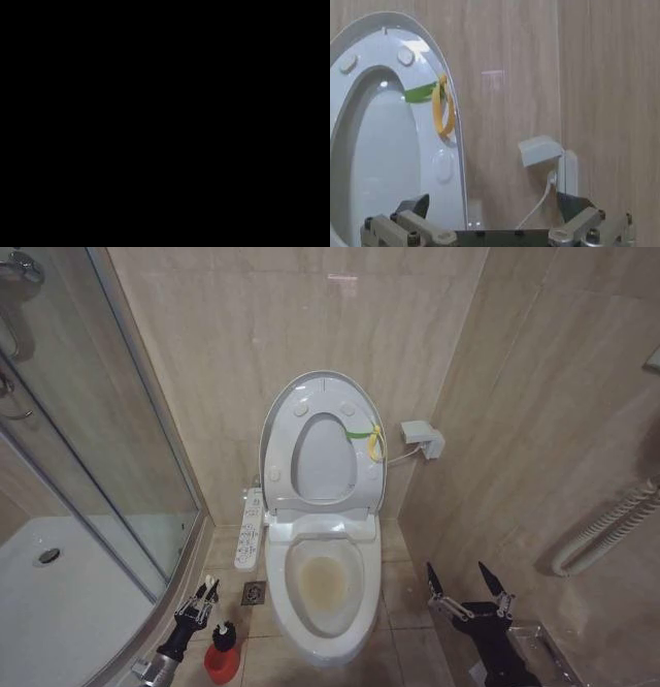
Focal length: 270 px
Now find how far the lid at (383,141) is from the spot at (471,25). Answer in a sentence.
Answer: A straight line from the spot at (471,25) to the lid at (383,141) would be 42.6 cm long.
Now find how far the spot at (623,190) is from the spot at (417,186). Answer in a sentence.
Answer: A straight line from the spot at (417,186) to the spot at (623,190) would be 42.3 cm long.
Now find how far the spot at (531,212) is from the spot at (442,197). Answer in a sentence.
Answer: A straight line from the spot at (442,197) to the spot at (531,212) would be 44.0 cm long.
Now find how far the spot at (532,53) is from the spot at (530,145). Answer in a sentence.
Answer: A straight line from the spot at (530,145) to the spot at (532,53) would be 23.9 cm long.
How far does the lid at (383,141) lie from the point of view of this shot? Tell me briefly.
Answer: The depth of the lid at (383,141) is 60.4 cm.
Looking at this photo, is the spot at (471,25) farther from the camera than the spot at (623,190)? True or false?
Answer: true
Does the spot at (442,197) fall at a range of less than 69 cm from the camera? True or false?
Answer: true
